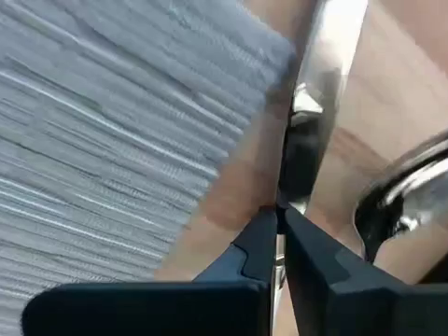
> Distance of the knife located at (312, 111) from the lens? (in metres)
0.096 m
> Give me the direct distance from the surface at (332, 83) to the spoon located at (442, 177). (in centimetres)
6.4 cm
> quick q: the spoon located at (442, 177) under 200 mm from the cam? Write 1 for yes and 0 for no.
1
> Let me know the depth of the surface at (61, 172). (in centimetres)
10.2 cm
